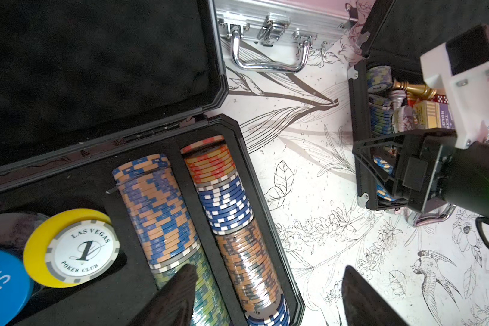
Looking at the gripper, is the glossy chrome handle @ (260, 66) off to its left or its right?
Left, as far as I can tell.

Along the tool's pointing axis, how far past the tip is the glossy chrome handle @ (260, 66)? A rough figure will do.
Roughly 0.22 m ahead of the tips.

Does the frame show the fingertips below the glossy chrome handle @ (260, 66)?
Yes.

